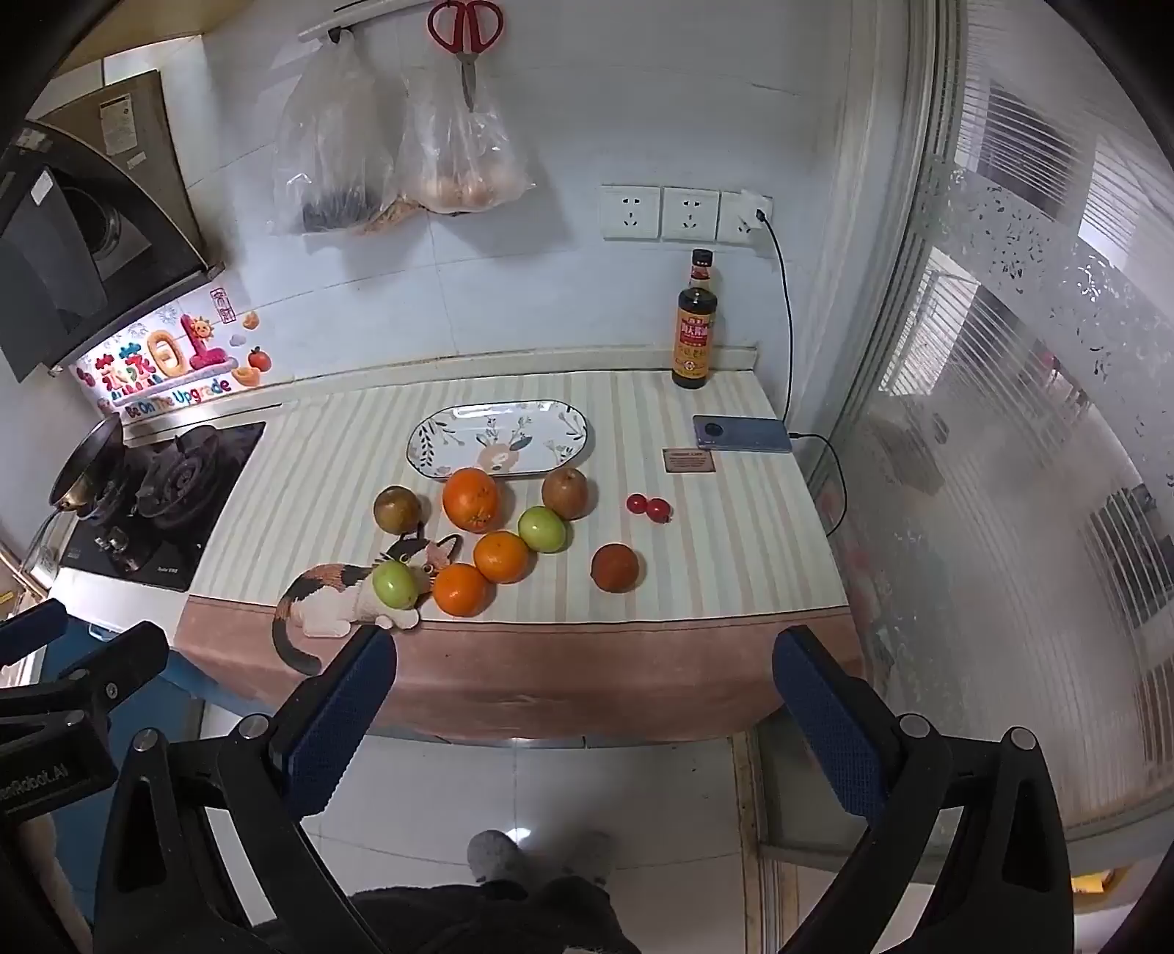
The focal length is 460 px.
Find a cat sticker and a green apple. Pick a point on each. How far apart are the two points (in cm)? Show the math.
Cat sticker: pixel (328, 601), depth ≈ 52.9 cm
Green apple: pixel (544, 531), depth ≈ 54.3 cm
Offset in the image plane ≈ 30.9 cm
Depth offset = 54.3 − 52.9 = 1.4 cm
Straight-line distance = √(offset in the image plane² + depth offset²) = √(30.9² + 1.4²) = 30.9 cm
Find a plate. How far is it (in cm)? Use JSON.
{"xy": [507, 439], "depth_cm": 69.1}
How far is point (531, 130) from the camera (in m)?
0.469
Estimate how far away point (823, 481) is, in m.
0.755
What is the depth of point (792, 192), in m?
0.528
